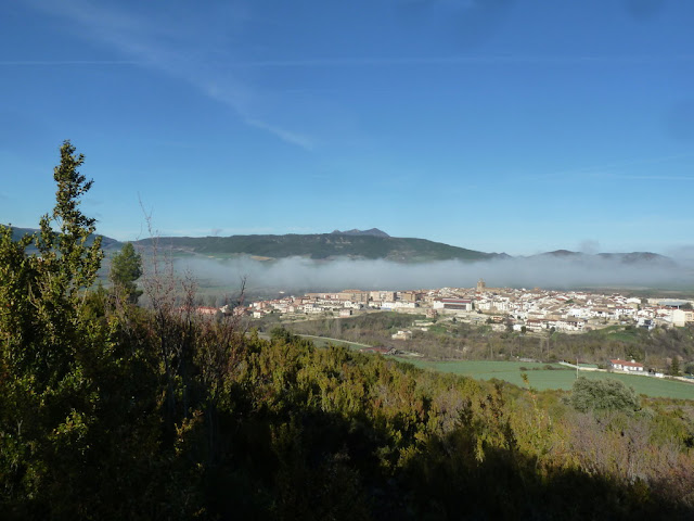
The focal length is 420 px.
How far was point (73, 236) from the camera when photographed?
7414 millimetres

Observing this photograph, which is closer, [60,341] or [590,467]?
[60,341]

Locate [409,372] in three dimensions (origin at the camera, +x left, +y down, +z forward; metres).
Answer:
(-3.31, 5.96, 22.17)

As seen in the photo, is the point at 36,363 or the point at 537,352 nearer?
the point at 36,363

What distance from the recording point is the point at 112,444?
3.25m

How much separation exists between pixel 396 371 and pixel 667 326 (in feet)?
201

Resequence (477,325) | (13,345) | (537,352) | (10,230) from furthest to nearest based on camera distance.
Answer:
1. (477,325)
2. (537,352)
3. (10,230)
4. (13,345)

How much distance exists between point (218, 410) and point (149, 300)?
3.17 meters

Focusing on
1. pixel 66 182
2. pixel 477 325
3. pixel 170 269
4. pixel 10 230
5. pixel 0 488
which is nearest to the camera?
pixel 0 488

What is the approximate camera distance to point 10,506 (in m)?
2.95

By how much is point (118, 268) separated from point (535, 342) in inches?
1971

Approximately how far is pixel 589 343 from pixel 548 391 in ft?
100

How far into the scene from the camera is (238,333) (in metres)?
9.43

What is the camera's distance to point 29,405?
3637 mm

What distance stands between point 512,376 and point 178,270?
3190cm

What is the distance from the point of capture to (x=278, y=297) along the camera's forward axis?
2982 inches

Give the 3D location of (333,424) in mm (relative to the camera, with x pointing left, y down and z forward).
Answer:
(328, 3979, 10117)

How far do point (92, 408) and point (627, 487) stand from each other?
7.76 m

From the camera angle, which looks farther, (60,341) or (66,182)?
(66,182)

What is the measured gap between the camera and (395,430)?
1012 cm

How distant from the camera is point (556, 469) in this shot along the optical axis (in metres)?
6.91

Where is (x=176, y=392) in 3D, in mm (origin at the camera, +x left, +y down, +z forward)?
(3124, 2410, 7641)

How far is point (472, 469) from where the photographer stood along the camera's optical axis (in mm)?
7285
